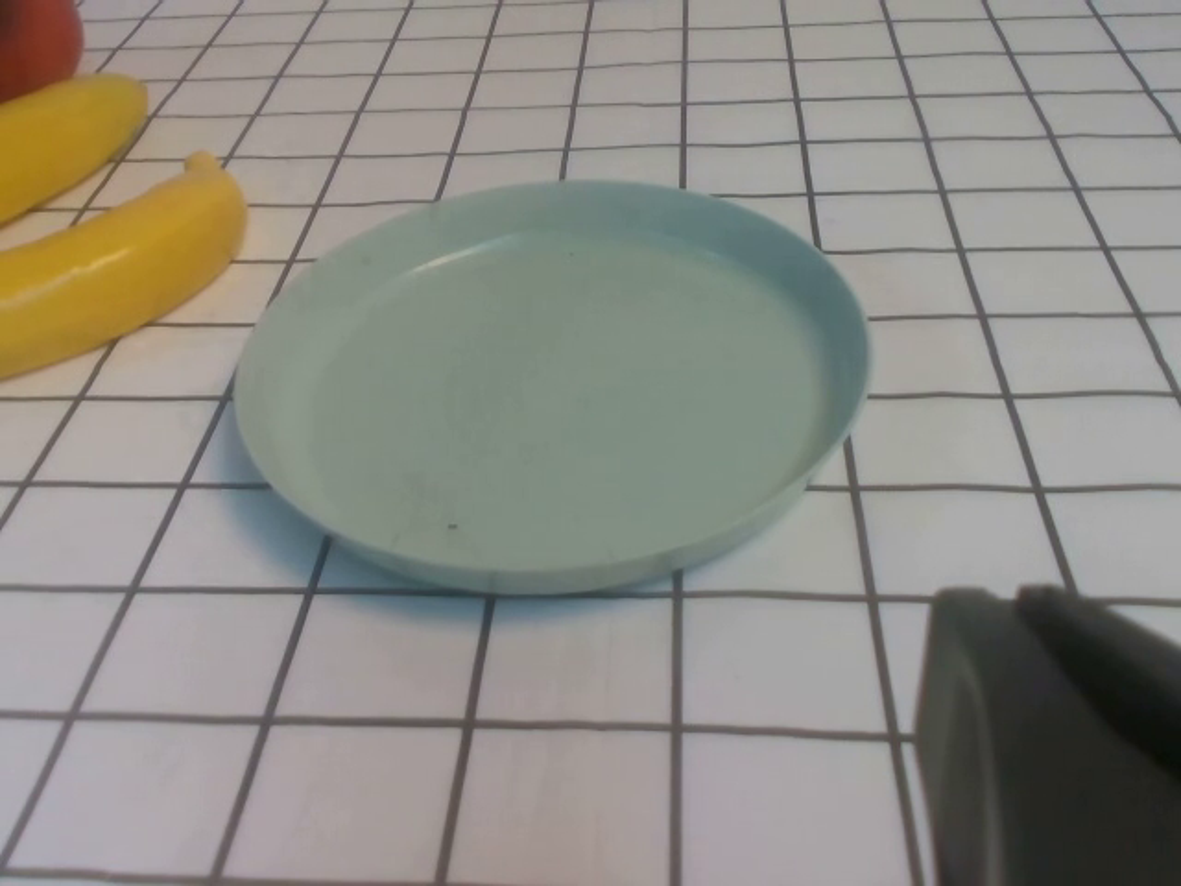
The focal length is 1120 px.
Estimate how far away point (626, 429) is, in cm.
35.1
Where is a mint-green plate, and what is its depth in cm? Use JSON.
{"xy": [536, 388], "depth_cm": 36.8}
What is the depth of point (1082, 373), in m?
0.363
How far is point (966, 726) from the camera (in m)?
0.090
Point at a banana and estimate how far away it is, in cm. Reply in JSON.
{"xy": [87, 285], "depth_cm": 38.7}
